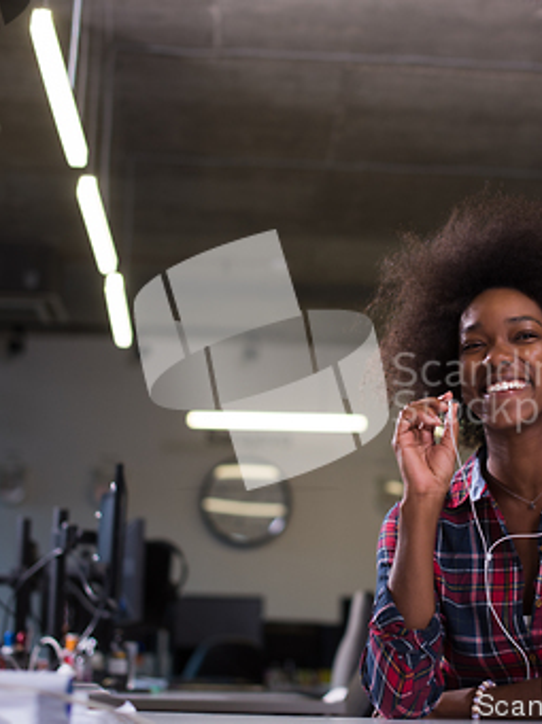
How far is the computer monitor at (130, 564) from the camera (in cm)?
360.4
